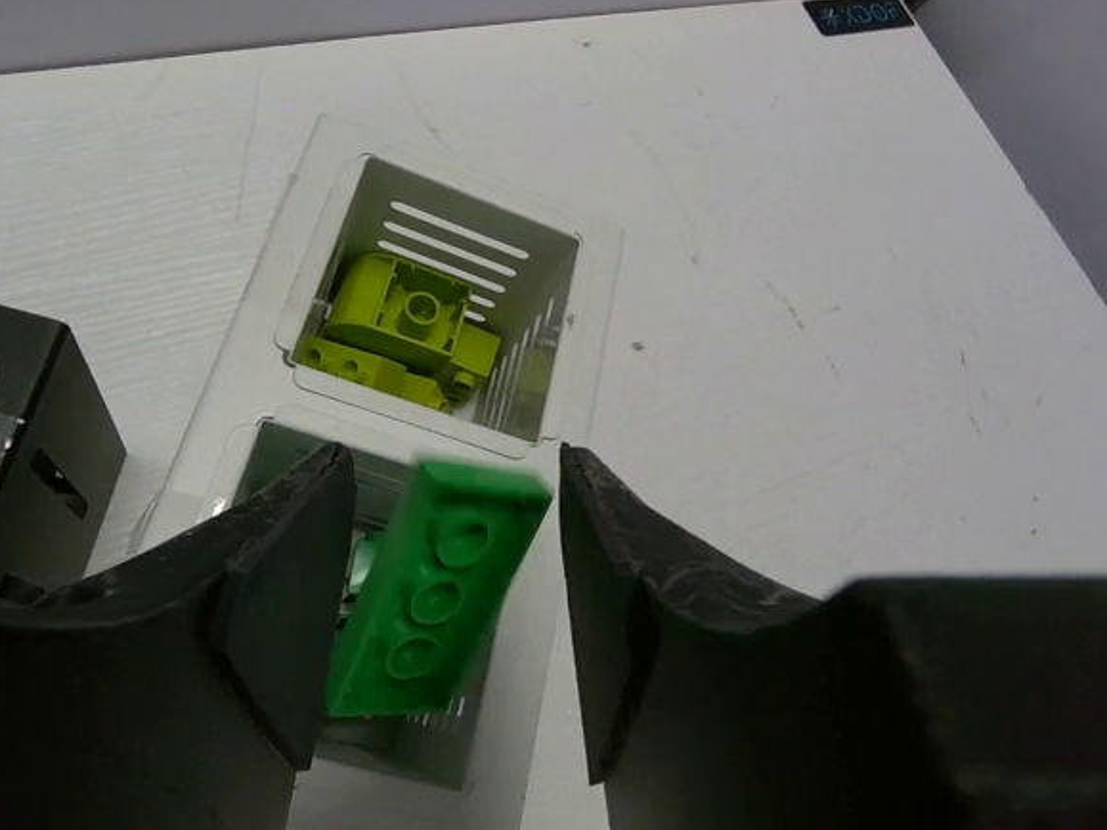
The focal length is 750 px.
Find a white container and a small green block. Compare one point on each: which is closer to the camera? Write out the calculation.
White container: pixel (540, 264), depth ≈ 26.3 cm
Small green block: pixel (463, 524), depth ≈ 13.5 cm
Depths: 13.5 < 26.3
Closer: small green block
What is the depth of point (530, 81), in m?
0.444
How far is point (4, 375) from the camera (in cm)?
18.0
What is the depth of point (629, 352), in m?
0.396
